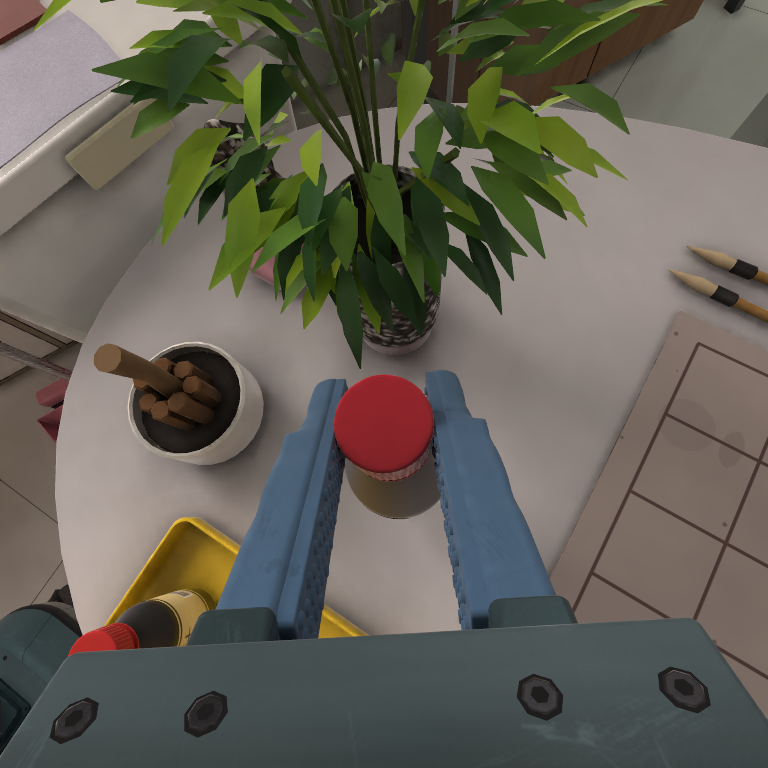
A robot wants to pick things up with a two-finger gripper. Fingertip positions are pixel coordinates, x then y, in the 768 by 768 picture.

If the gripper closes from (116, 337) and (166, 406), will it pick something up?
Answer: Yes

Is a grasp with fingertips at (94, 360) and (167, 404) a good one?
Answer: Yes

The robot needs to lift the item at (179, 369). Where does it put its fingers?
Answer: [[121, 400], [156, 346]]

